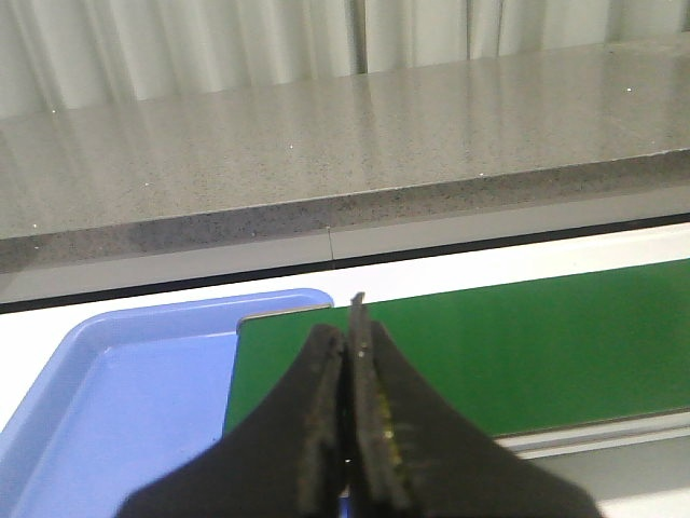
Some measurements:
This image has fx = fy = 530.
The distance from the camera to the blue tray at <119, 399> is 18.5 inches.
The camera sees the spot at <421, 66> at a depth of 46.6 inches.
The range from the camera to the spot at <251, 80> is 45.6 inches.
